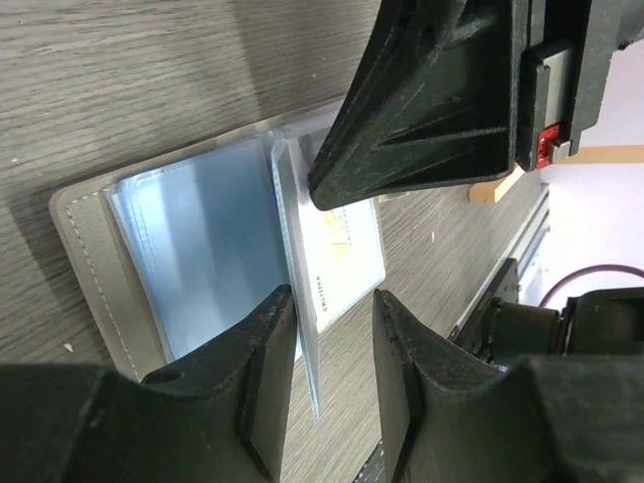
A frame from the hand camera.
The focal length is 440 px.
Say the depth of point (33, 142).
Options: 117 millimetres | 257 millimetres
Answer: 117 millimetres
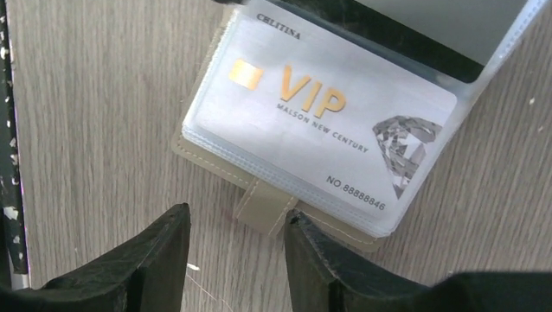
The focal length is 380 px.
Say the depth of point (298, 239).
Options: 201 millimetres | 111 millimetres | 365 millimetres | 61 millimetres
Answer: 111 millimetres
